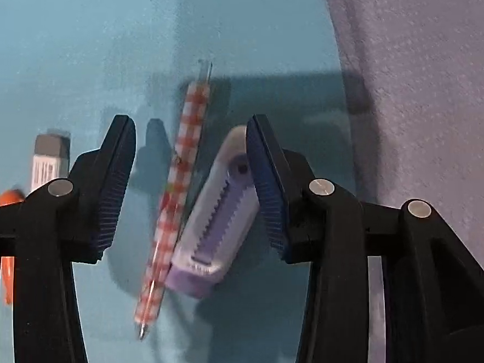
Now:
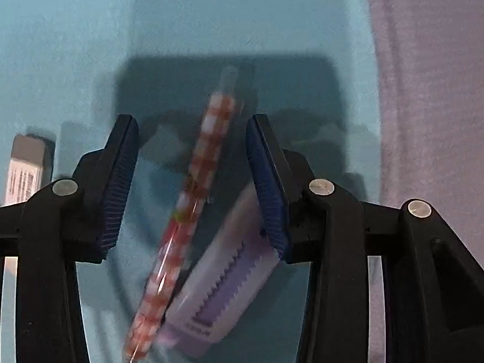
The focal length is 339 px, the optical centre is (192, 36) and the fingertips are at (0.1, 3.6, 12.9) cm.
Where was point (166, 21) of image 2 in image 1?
[155, 31]
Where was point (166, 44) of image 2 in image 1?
[157, 50]
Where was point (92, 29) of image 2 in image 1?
[93, 44]
